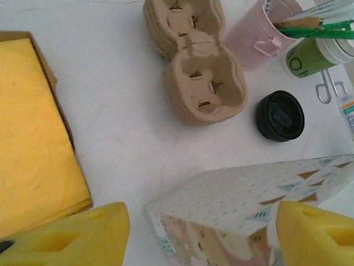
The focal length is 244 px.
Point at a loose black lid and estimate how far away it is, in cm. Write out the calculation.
Location: (279, 116)
Opposite edges: (271, 93), (286, 141)
Apparent size = sqrt((286 - 271)^2 + (141 - 93)^2) = 50 px
Physical size: about 8.7 cm
Depth = focal length * physical size / apparent size = 244 * 8.7 / 50 = 42.5 cm
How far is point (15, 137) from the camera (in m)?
0.264
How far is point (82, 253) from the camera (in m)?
0.060
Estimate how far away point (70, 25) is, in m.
0.345
